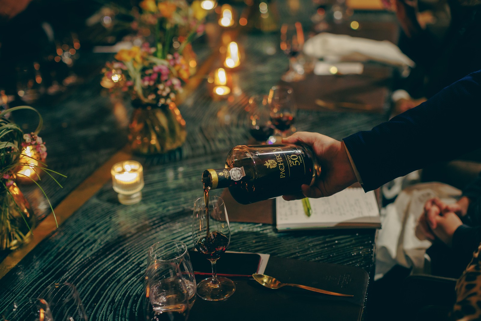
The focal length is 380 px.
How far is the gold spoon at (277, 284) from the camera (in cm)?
90.2
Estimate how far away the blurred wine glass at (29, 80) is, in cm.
193.1
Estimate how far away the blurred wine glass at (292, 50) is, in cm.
209.0
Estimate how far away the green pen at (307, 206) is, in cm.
115.7
